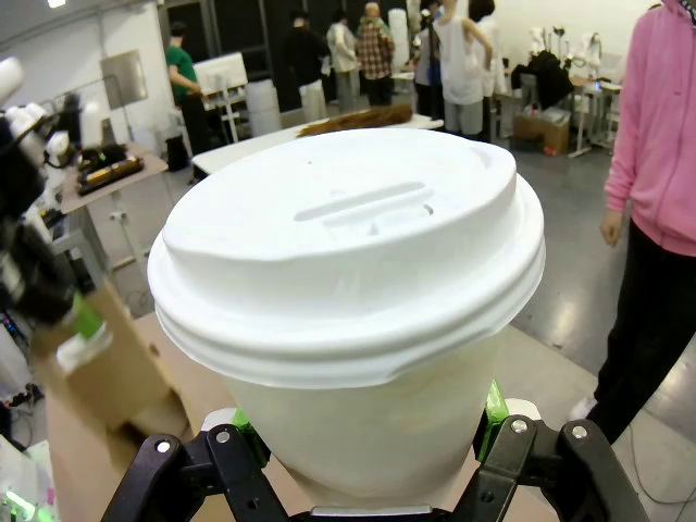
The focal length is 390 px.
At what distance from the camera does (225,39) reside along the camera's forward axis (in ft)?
17.053

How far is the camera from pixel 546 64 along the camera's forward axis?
334.1cm

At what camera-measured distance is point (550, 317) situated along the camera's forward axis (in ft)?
6.091

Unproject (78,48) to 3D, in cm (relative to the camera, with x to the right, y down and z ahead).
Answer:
(-384.1, -315.6, 403.6)

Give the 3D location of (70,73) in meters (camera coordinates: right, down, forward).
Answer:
(-3.958, -2.795, 4.114)

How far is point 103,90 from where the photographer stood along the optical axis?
458.1 cm

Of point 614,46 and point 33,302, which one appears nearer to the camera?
point 33,302

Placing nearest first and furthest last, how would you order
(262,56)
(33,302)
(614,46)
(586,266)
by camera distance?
(33,302) < (586,266) < (614,46) < (262,56)

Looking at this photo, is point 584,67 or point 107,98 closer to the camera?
point 584,67

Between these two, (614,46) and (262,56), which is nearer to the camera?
(614,46)

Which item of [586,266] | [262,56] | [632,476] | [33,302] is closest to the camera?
[33,302]

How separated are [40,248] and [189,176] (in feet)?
14.506

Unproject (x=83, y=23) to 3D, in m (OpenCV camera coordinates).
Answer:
(-3.784, -3.516, 3.900)

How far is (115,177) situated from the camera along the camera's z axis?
1.733 metres

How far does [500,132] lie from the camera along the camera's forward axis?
4.377 metres

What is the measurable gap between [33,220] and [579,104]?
4984 mm

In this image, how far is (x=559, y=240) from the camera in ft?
7.967

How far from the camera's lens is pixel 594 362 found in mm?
1561

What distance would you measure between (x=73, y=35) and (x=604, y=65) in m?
6.979

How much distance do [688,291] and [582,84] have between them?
3671 millimetres

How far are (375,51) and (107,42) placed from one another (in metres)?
3.892

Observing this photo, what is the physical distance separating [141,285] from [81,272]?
1.639ft

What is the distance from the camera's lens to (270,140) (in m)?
1.877
